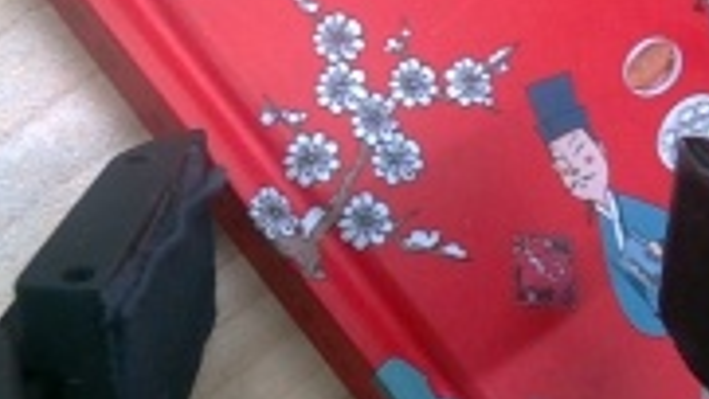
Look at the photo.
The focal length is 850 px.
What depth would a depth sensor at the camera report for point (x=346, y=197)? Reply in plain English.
Roughly 9.9 cm from the viewpoint.
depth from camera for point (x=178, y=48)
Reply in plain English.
It's about 9.7 cm away.
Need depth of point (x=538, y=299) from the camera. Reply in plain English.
I'd estimate 10.5 cm.
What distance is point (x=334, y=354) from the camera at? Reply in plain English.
Maybe 10.3 cm.
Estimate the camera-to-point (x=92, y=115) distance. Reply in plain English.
Point (x=92, y=115) sits about 10.8 cm away.
